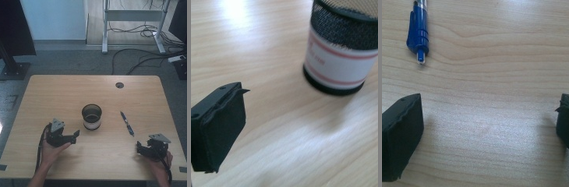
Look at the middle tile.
depth of the cup near (352,43):
14.4 cm
depth of pixel (259,86):
20.6 cm
depth of pixel (256,160):
15.5 cm
depth of pixel (322,53):
16.7 cm
depth of pixel (228,35):
26.6 cm
depth of pixel (349,131):
17.0 cm
